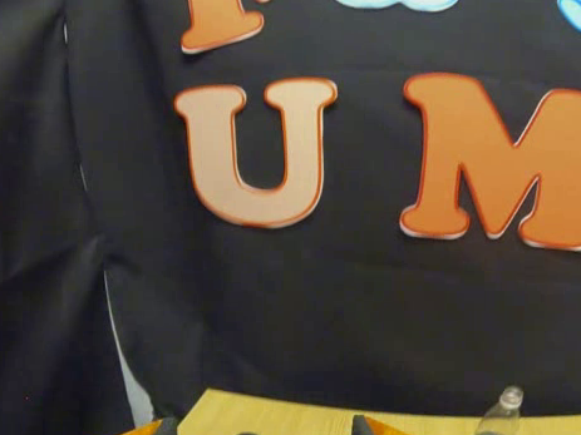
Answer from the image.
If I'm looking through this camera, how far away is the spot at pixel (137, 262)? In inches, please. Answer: 38.3 inches
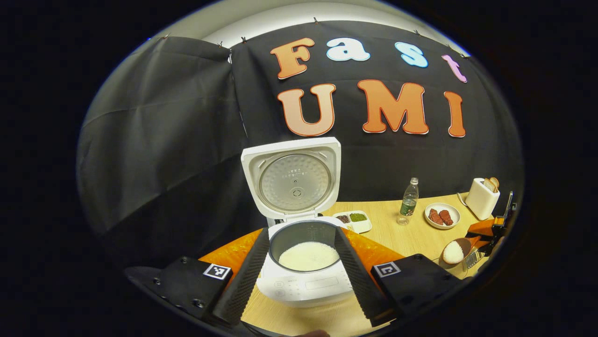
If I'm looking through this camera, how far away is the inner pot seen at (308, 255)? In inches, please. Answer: 16.2 inches
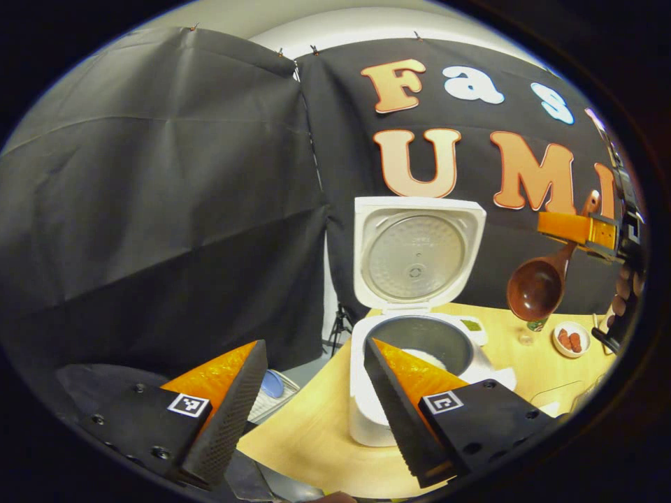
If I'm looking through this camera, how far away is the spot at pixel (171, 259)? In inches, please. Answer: 16.6 inches
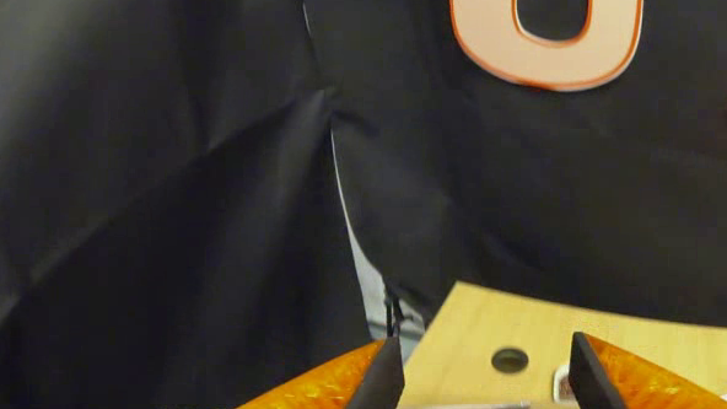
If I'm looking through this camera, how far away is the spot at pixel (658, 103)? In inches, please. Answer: 15.0 inches
